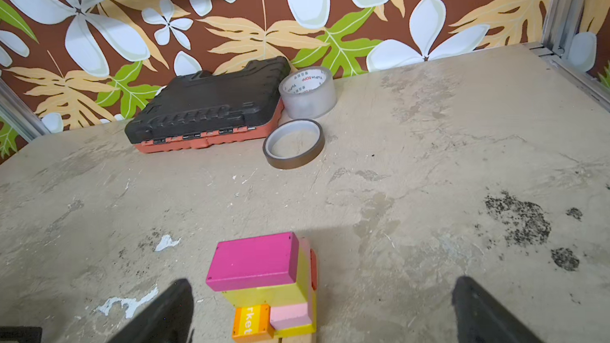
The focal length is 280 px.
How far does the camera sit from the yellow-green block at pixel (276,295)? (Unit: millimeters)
196 millimeters
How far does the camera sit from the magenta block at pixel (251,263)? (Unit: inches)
7.4 inches
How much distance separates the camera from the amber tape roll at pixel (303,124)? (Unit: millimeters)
442 millimeters
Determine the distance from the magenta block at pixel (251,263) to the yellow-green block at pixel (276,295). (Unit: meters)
0.030 meters
